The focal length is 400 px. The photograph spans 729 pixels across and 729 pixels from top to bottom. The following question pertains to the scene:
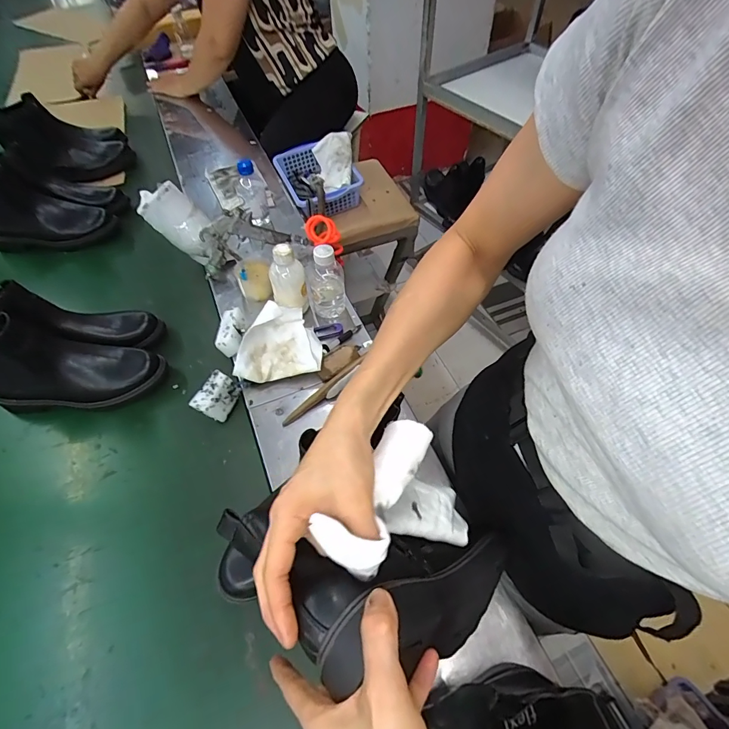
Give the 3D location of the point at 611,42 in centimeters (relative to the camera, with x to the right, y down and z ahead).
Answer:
(12.4, -16.1, 19.8)

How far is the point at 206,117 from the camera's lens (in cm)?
120.8

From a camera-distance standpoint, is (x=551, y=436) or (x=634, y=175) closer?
(x=634, y=175)

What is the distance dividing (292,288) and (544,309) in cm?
48.9

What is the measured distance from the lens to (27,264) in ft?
3.41

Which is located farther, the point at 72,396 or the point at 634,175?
the point at 72,396

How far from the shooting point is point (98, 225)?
35.01 inches

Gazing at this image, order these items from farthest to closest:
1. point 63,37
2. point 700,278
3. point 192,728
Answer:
point 63,37, point 192,728, point 700,278

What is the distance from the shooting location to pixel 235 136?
1.13m

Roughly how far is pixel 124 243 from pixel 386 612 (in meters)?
1.00

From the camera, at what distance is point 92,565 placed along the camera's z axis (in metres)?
0.53

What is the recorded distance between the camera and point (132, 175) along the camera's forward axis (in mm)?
1119

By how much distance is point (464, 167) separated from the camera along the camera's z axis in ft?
4.66

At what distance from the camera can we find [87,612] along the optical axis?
494 millimetres

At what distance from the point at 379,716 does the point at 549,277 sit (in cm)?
25.9

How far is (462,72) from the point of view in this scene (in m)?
1.27

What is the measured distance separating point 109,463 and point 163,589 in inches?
8.48

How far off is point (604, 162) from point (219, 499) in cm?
57.0

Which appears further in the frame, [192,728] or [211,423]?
[211,423]

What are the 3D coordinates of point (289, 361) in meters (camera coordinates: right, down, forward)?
(-0.121, -0.005, 0.636)

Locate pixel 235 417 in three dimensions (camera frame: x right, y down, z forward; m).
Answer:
(-0.208, 0.086, 0.638)

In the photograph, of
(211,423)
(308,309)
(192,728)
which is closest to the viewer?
(192,728)

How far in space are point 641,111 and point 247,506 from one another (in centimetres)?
57.5
